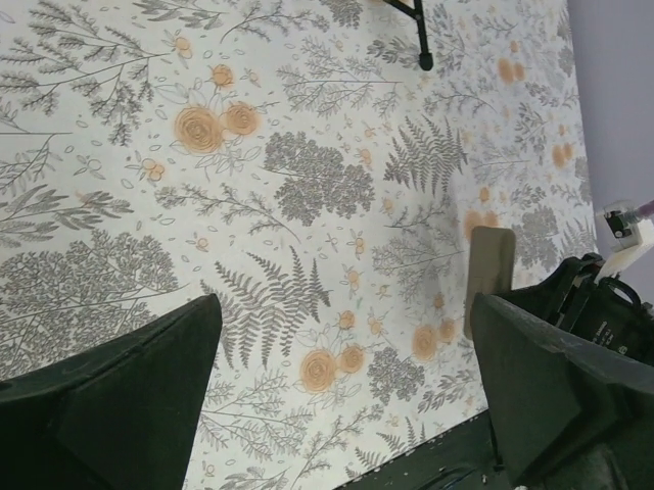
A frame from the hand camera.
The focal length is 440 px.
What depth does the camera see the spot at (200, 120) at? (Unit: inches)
14.6 inches

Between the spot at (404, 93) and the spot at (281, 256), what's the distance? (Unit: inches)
10.1 inches

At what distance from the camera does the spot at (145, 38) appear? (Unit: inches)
13.8 inches

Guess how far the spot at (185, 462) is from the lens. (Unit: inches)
4.8 inches

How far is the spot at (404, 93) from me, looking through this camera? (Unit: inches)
20.2 inches

